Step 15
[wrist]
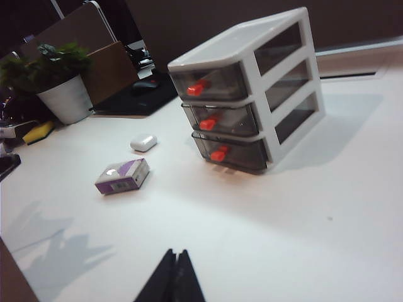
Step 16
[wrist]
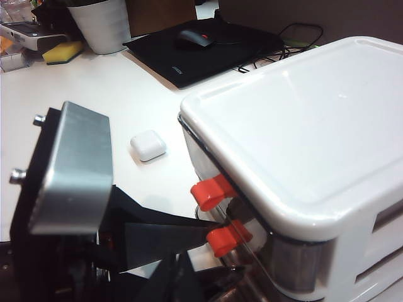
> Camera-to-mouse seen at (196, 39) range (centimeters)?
approximately 68.6 cm
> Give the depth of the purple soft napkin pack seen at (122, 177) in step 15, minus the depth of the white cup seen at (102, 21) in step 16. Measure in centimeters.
-32.7 cm
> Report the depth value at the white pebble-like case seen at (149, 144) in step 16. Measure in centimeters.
approximately 40.9 cm
